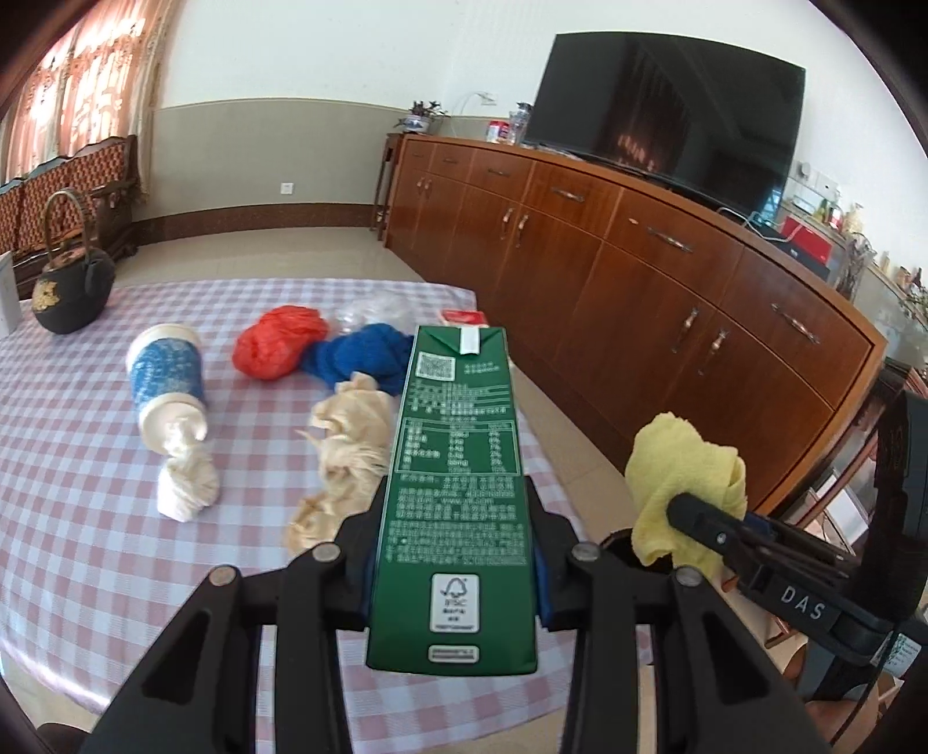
Compared with the blue-patterned paper cup, the blue cloth near <378, 352> sits to the right in the photo.
Pushing the blue cloth near <378, 352> to the green milk carton near <452, 603> moves it, in depth from the camera, closer
Going from the red plastic bag near <268, 349> to the blue cloth near <378, 352> in camera left/right, up/down and forward/back terms: 9 cm right, 0 cm down and 3 cm forward.
Horizontal move in the image needed to bring the green milk carton near <452, 603> to the blue-patterned paper cup: left.
the blue-patterned paper cup is the destination; in depth from the camera, the blue cloth near <378, 352> goes closer
The green milk carton near <452, 603> is the target; the vertical direction the blue-patterned paper cup needs to travel in the image is down.
